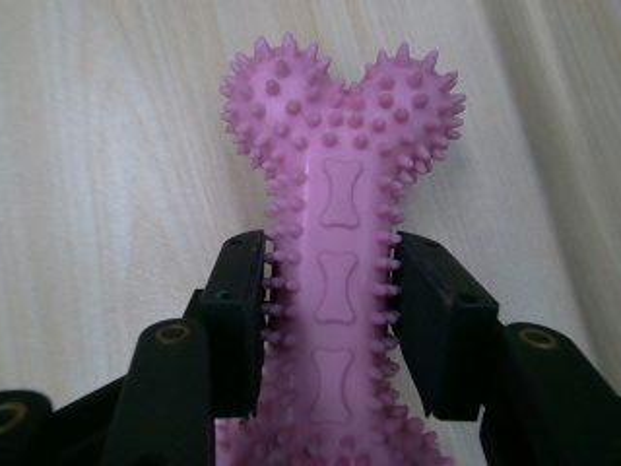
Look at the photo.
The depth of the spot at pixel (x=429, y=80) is 8.6 centimeters.
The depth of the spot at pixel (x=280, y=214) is 8.3 centimeters.
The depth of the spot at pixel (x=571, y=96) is 13.2 centimeters.
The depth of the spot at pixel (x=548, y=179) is 12.9 centimeters.
